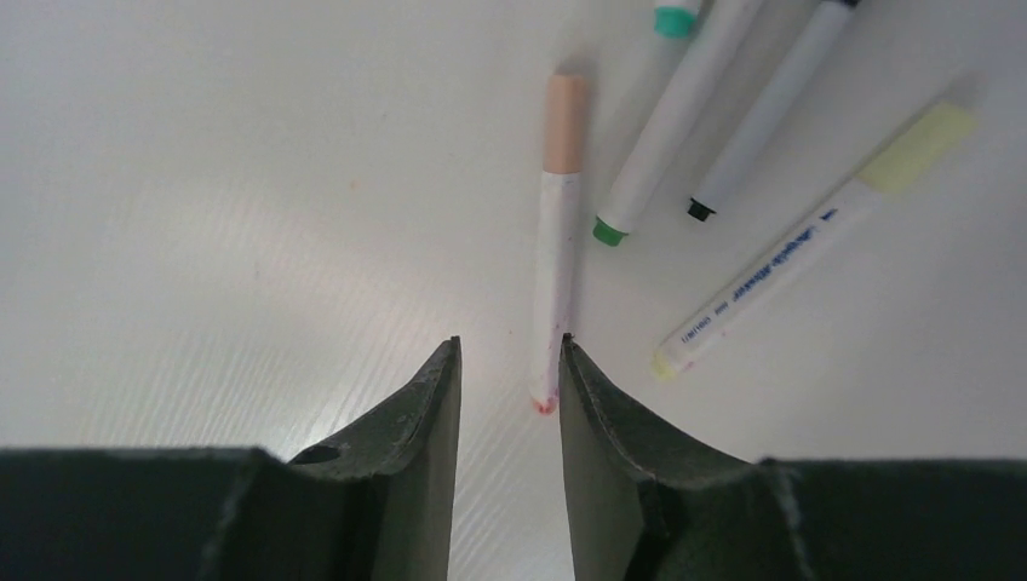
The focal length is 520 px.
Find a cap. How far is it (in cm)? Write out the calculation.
Position in the image: (678, 23)
Endpoints: (655, 22), (694, 22)
Span in the image = 694 - 655 = 39 px
Real span: about 1.1 cm
Distance = focal length * real span / span in the image = 520 * 1.1 / 39 = 14.7 cm
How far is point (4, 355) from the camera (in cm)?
24.4
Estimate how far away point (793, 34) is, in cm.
15.7
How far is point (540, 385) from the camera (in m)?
0.205
